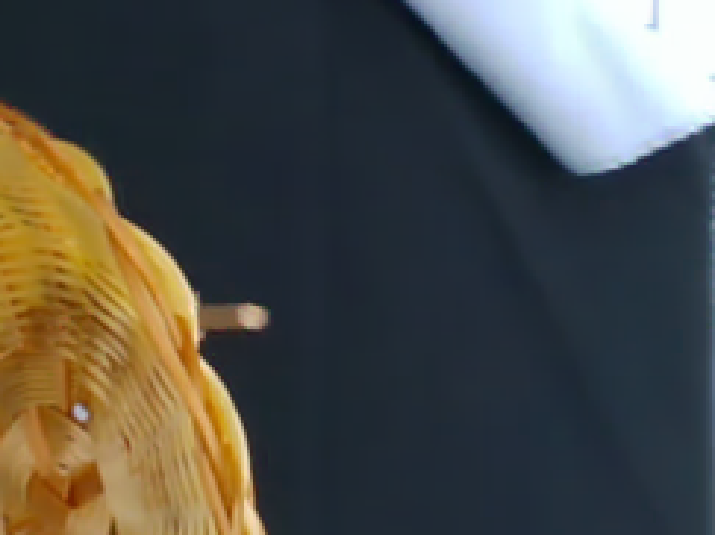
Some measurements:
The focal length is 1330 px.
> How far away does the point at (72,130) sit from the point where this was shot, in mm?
534
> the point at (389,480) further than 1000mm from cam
No
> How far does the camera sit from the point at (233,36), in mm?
566
